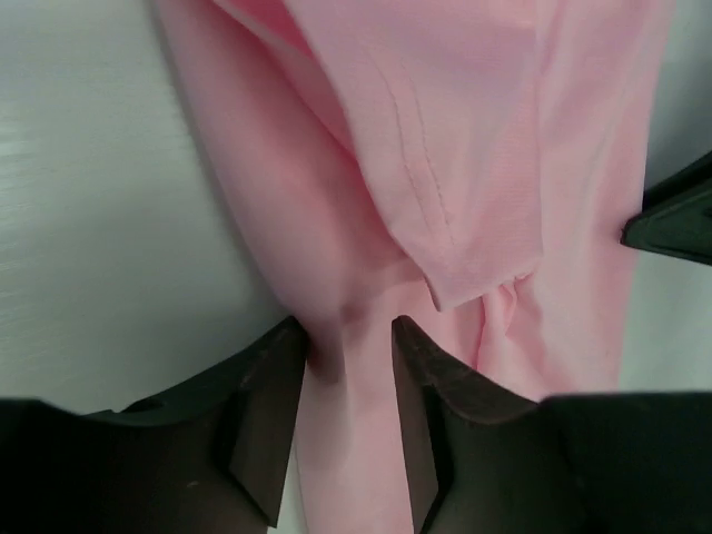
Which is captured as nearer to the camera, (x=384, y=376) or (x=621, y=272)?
(x=384, y=376)

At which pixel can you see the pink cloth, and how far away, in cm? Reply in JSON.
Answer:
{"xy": [478, 134], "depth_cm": 13.6}

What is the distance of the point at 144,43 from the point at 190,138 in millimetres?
23

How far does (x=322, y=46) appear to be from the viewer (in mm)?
96

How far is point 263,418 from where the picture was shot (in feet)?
0.353

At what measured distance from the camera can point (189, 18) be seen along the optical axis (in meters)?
0.104

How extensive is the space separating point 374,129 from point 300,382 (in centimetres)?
8.7

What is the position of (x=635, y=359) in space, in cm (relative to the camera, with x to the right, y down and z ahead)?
(18.7, 5.9, 29.2)

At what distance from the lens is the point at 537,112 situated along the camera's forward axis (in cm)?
15.9

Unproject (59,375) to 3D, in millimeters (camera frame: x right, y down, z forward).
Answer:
(-78, 27, 112)

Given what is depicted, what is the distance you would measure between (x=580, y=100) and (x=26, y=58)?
0.178 meters

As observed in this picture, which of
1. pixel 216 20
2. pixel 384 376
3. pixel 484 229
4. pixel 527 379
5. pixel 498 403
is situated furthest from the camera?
pixel 527 379

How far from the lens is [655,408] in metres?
0.034

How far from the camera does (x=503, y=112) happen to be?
0.471 feet

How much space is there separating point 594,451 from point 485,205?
0.126m

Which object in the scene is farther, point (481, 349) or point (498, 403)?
point (481, 349)

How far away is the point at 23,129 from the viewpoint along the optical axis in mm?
94

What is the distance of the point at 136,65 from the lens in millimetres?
101
